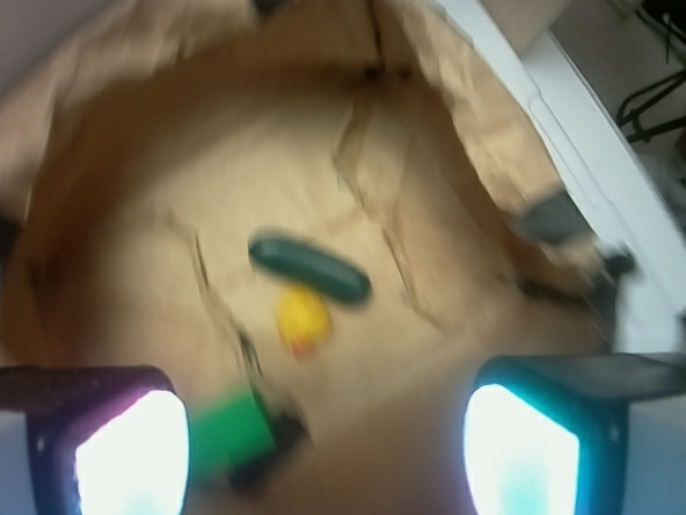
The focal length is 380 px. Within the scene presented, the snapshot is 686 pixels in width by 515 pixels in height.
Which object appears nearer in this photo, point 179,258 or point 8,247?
point 8,247

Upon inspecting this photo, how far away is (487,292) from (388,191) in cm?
8.3

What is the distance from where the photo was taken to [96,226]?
220 mm

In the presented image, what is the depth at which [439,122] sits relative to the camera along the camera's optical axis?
0.227 metres

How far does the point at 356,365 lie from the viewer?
8.97 inches

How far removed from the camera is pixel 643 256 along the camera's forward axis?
244mm

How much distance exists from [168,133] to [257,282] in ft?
0.350

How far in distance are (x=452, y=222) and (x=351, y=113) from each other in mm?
91

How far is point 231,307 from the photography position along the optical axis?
0.225 metres

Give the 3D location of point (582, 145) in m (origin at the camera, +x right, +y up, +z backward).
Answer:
(0.156, 0.072, -0.248)

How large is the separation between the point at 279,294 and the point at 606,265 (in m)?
0.163

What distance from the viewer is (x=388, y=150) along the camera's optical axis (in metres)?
0.238

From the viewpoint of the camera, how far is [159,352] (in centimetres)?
21.7

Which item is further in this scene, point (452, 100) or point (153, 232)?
point (153, 232)

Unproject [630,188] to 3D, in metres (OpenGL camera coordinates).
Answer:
(0.189, 0.045, -0.248)

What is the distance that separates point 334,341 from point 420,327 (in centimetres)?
5.2

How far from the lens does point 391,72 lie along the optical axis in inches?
8.94

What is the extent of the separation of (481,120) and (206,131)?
0.166 m

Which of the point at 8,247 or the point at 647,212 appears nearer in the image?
the point at 8,247

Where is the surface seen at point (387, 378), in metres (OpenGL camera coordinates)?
(0.027, -0.072, -0.227)

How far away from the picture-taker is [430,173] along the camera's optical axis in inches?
9.37
